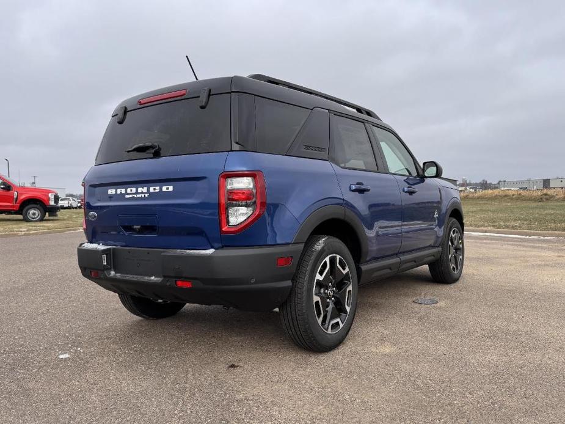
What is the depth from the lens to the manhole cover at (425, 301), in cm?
482.4
